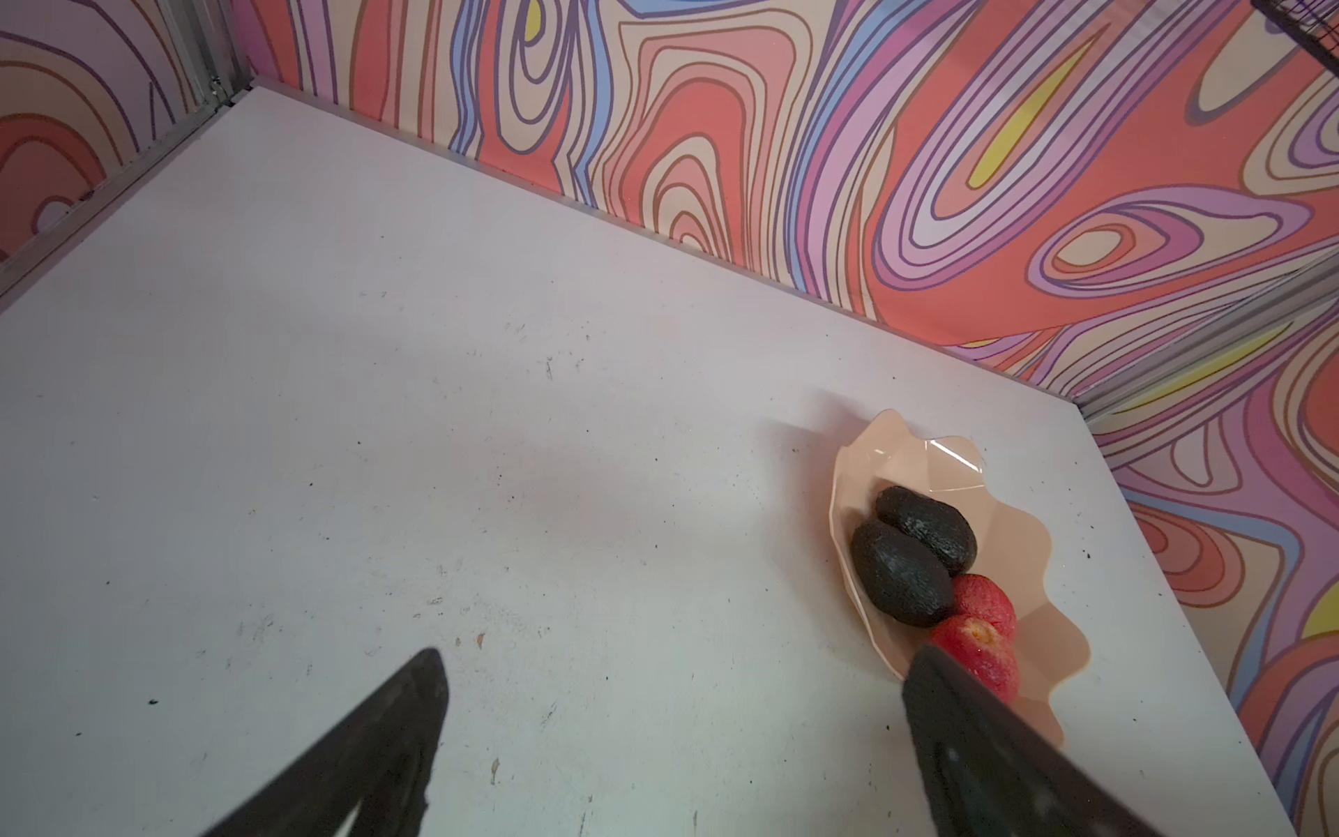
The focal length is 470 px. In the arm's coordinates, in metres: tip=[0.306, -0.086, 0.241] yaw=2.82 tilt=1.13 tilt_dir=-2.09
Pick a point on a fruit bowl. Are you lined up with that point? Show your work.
Fruit bowl: pixel (936, 466)
Spot straight below the gripper: (509, 743)
Offset right in the picture ≈ 0.358 m
Offset up in the picture ≈ 0.213 m
Picture right, in the arm's axes = (cos(yaw), sin(yaw)) = (cos(2.82), sin(2.82)) = (-0.949, 0.316)
Picture up, in the arm's axes = (-sin(yaw), cos(yaw)) = (-0.316, -0.949)
Move = offset right × picture right + offset up × picture up = 0.358 × (-0.949, 0.316) + 0.213 × (-0.316, -0.949) = (-0.407, -0.089) m
Target = tip + move = (0.306, -0.086) + (-0.407, -0.089) = (-0.101, -0.175) m
Length of the move = √((-0.407)² + (-0.089)²) = 0.417 m
Lined up (within 0.02 m)? 0.417 ≥ 0.02, so no
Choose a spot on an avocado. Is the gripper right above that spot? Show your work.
Avocado: pixel (904, 577)
Spot straight below the gripper: (509, 743)
Offset right in the picture ≈ 0.268 m
Offset up in the picture ≈ 0.100 m
Picture right, in the arm's axes = (cos(yaw), sin(yaw)) = (cos(2.82), sin(2.82)) = (-0.949, 0.316)
Picture up, in the arm's axes = (-sin(yaw), cos(yaw)) = (-0.316, -0.949)
Move = offset right × picture right + offset up × picture up = 0.268 × (-0.949, 0.316) + 0.100 × (-0.316, -0.949) = (-0.286, -0.010) m
Target = tip + move = (0.306, -0.086) + (-0.286, -0.010) = (0.020, -0.096) m
Length of the move = √((-0.286)² + (-0.010)²) = 0.286 m
Lined up (within 0.02 m)? 0.286 ≥ 0.02, so no
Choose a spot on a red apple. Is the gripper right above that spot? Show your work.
Red apple: pixel (969, 637)
Spot straight below the gripper: (509, 743)
Offset right in the picture ≈ 0.296 m
Offset up in the picture ≈ 0.058 m
Picture right, in the arm's axes = (cos(yaw), sin(yaw)) = (cos(2.82), sin(2.82)) = (-0.949, 0.316)
Picture up, in the arm's axes = (-sin(yaw), cos(yaw)) = (-0.316, -0.949)
Move = offset right × picture right + offset up × picture up = 0.296 × (-0.949, 0.316) + 0.058 × (-0.316, -0.949) = (-0.299, 0.038) m
Target = tip + move = (0.306, -0.086) + (-0.299, 0.038) = (0.007, -0.048) m
Length of the move = √((-0.299)² + 0.038²) = 0.301 m
Lined up (within 0.02 m)? 0.301 ≥ 0.02, so no
